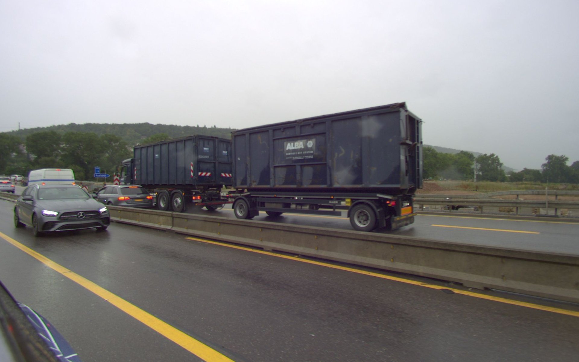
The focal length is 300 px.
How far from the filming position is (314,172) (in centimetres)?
1027

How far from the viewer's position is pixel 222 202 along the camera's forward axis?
14.8m

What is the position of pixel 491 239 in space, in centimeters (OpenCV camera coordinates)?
(936, 263, 1359)

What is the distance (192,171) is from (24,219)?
21.6ft

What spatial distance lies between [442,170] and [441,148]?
1.87 feet

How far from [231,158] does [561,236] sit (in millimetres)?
12588

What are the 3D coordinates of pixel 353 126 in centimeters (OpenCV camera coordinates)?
(215, -160, 937)

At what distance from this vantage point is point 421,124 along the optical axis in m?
8.16

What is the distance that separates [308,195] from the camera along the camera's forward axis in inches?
415

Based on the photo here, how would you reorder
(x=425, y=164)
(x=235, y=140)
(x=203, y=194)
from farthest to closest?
(x=235, y=140)
(x=203, y=194)
(x=425, y=164)

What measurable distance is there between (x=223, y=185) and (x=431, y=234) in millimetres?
9645

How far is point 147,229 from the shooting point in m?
9.91

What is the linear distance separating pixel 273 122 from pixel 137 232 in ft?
20.1

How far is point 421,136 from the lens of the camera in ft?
26.8

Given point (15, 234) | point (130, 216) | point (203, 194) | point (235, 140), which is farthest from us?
point (235, 140)

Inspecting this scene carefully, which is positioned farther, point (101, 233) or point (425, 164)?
point (101, 233)

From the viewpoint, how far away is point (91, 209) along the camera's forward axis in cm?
1016

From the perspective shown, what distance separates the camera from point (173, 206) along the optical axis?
1559cm

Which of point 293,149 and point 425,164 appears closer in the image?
point 425,164

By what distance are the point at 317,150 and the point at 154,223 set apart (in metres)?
5.88

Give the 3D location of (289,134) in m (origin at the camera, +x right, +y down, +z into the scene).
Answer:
(0.17, -1.60, 10.83)

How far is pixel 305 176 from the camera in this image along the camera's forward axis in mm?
10610

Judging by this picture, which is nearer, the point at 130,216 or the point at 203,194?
the point at 130,216
